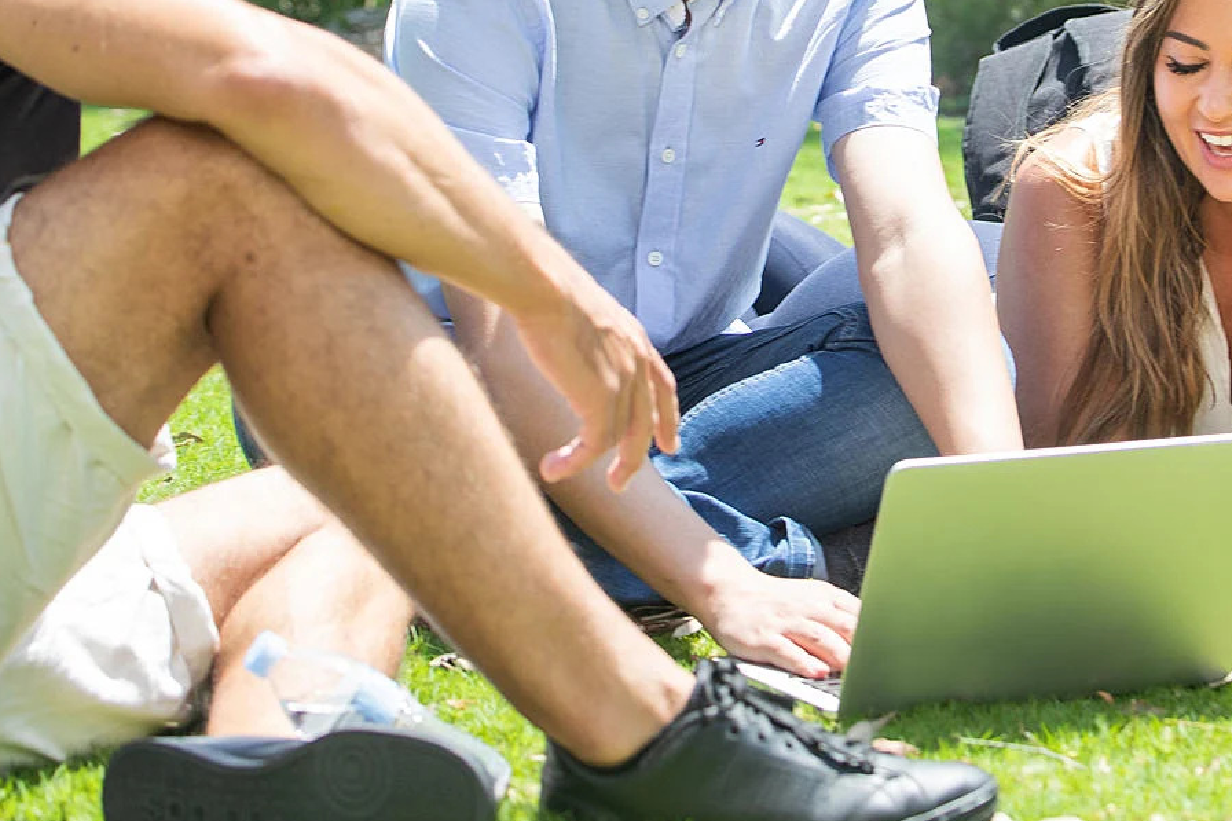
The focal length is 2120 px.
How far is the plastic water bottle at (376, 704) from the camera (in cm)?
229.1
